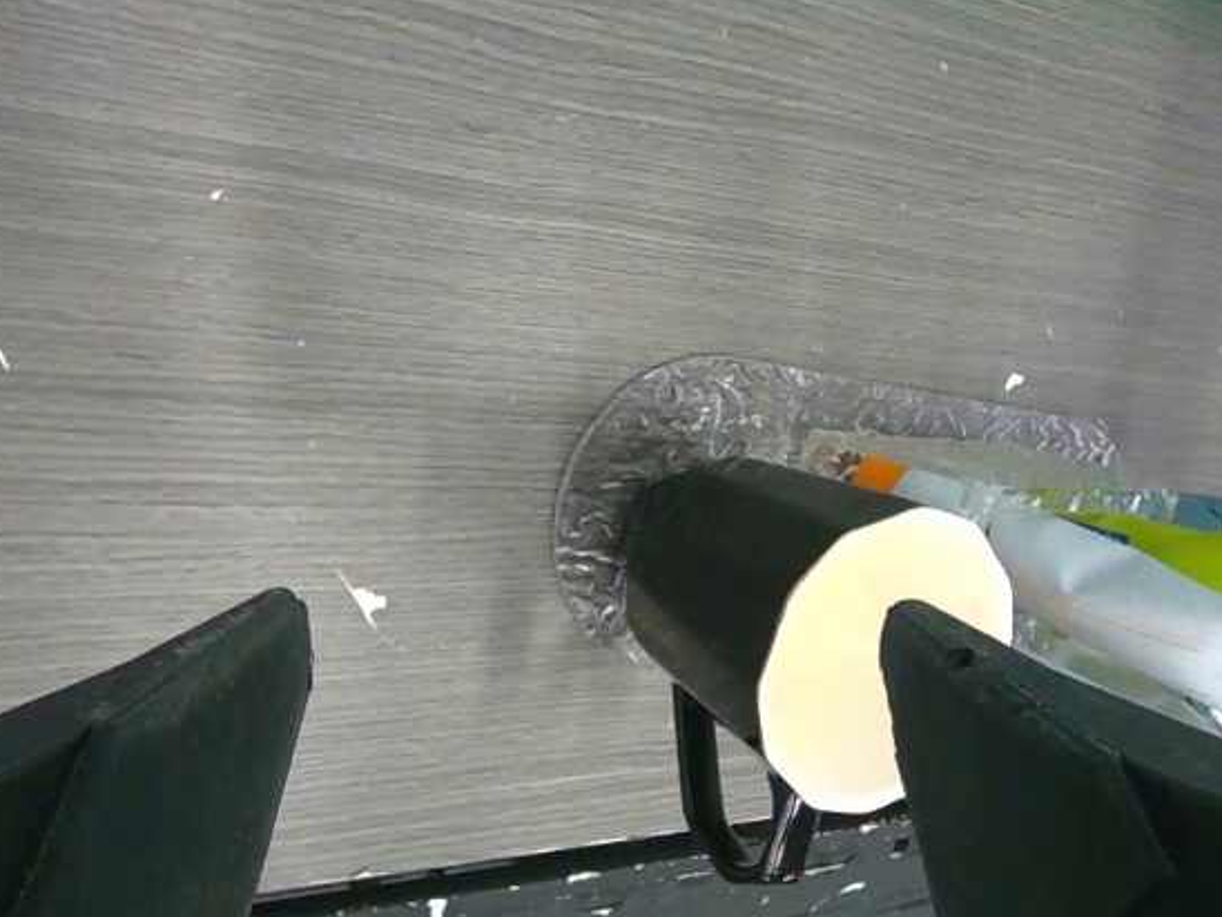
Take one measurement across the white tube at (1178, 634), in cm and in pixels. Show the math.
True span ≈ 2.9 cm
Opposite edges: (1159, 678), (1201, 585)
Span in the image = sqrt((1201 - 1159)^2 + (678 - 585)^2) = 102 px
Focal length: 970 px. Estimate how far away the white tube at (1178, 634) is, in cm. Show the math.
Depth = focal length * true span / span in the image = 970 * 2.9 / 102 = 27.6 cm
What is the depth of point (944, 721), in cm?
12.1
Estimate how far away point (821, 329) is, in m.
0.359
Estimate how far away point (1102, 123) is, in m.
0.397
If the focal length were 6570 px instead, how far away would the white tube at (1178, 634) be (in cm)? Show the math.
Depth = focal length * true span / span in the image = 6570 * 2.9 / 102 = 186.8 cm
